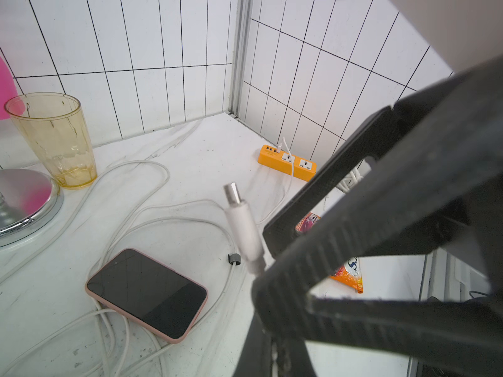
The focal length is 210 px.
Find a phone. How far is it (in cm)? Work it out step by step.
Pixel: (135, 286)
Edge pixels: (103, 266), (195, 319)
Size in the image = sqrt((195 - 103)^2 + (319 - 266)^2) = 106 px
Physical size: about 14.2 cm
Distance = focal length * physical size / size in the image = 210 * 14.2 / 106 = 28.1 cm
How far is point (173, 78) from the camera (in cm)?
56.4
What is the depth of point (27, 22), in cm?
33.8
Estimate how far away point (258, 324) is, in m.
0.08
